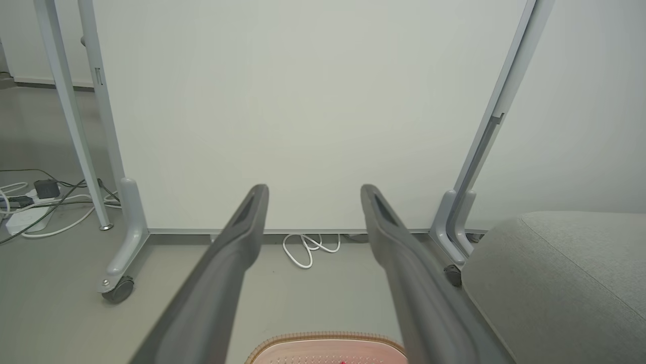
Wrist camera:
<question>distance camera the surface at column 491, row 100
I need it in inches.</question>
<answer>about 26.8 inches</answer>
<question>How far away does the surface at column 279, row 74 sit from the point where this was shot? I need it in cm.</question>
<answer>about 56.9 centimetres</answer>
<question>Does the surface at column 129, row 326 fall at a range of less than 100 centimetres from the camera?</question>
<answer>yep</answer>
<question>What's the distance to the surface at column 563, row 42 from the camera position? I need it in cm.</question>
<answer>about 62.3 centimetres</answer>
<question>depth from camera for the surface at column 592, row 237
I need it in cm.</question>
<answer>about 43.4 centimetres</answer>
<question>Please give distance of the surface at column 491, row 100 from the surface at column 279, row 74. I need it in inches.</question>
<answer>about 23.2 inches</answer>
